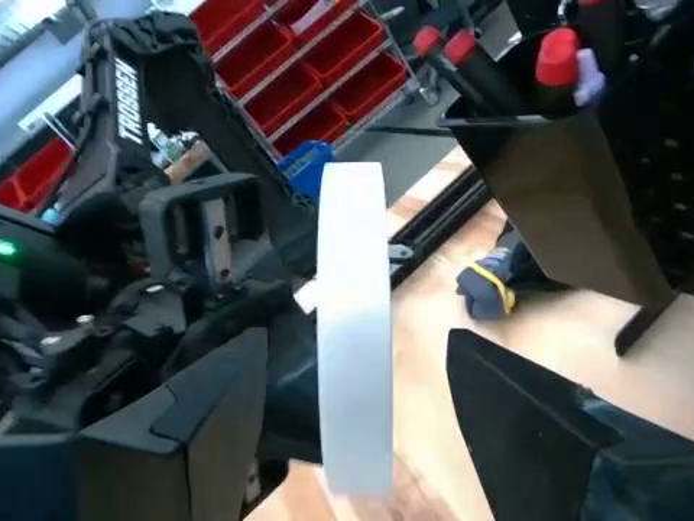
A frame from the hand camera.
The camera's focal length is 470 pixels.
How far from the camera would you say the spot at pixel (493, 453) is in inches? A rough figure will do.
3 in
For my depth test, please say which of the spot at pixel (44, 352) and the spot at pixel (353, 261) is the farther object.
the spot at pixel (44, 352)
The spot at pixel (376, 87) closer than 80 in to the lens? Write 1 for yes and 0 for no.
0
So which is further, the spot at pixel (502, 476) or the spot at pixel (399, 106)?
the spot at pixel (399, 106)
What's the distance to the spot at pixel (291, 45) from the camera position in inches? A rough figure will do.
125 in
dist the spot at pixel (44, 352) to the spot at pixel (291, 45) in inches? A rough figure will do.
132 in
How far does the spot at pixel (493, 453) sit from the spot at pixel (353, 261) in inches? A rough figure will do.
2 in
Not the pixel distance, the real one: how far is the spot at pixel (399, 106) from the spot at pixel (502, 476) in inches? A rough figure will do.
147 in
